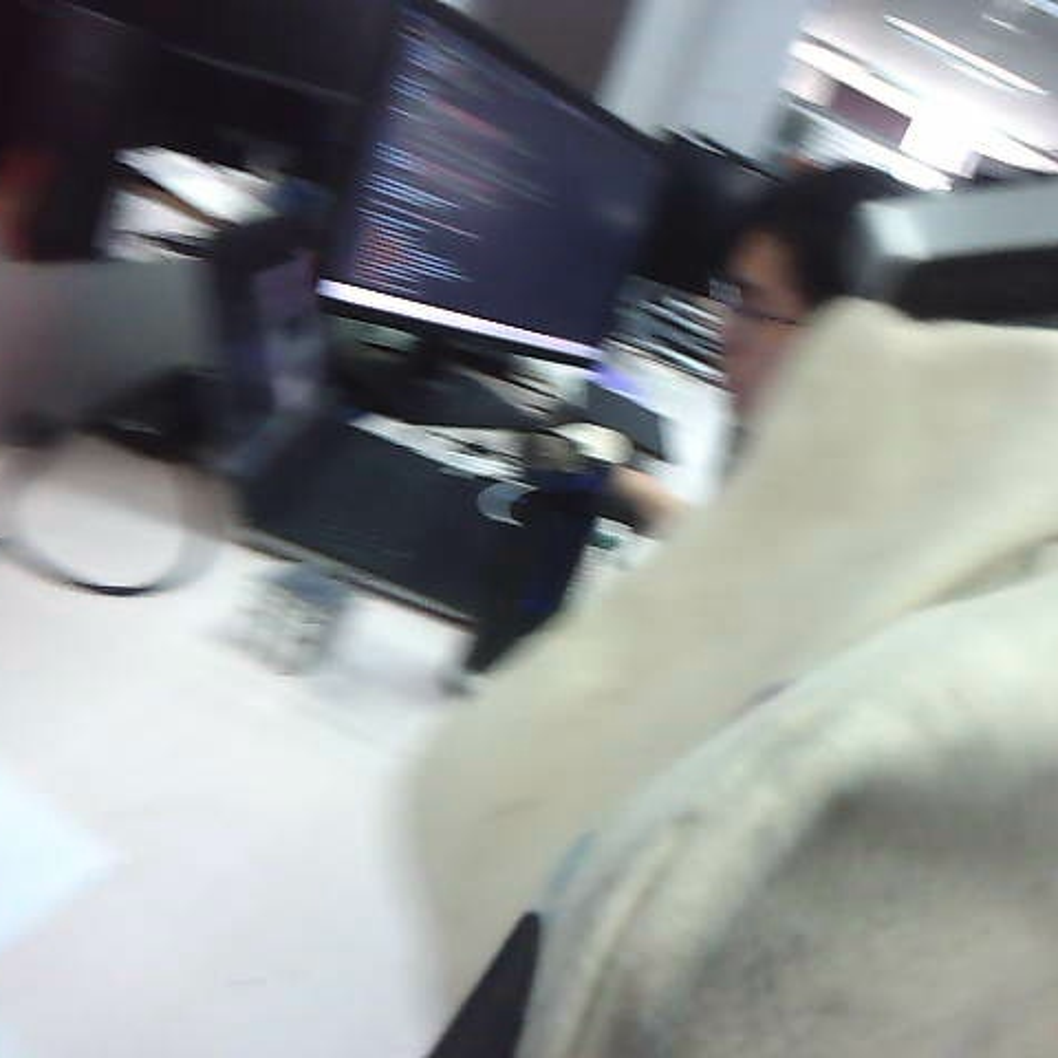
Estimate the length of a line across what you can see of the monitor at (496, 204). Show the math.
Real size ≈ 36.9 cm
Opposite edges: (456, 333), (539, 68)
Size in the image = √((539 − 456)² + (333 − 68)²) = 278 px
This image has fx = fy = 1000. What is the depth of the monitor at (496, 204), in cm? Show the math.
Depth = focal length × real size ÷ size in the image = 1000 × 36.9 ÷ 278 = 132.7 cm
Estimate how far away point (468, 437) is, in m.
1.439
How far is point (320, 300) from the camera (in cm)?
118.4
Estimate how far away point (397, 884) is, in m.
0.628
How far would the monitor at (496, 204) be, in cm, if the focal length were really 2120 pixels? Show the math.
Depth = focal length × real size ÷ size in the image = 2120 × 36.9 ÷ 278 = 281.4 cm
